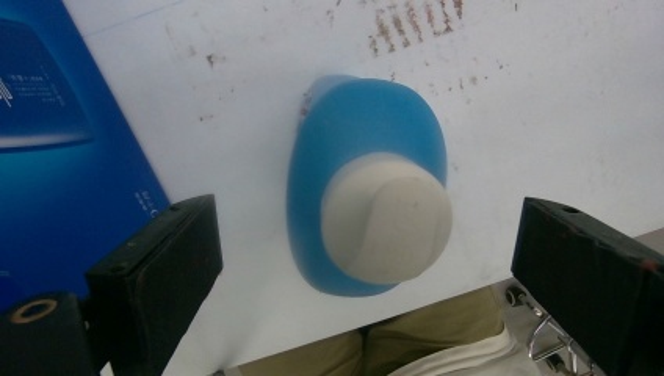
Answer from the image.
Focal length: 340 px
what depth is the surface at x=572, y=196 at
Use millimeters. approximately 307 mm
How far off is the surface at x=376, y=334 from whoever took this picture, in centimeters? approximately 51 cm
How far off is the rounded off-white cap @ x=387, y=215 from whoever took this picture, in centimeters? approximately 7 cm
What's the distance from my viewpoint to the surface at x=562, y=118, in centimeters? approximately 28 cm
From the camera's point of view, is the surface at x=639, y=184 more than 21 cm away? yes
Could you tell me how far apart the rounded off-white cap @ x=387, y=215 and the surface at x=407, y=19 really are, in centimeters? approximately 22 cm
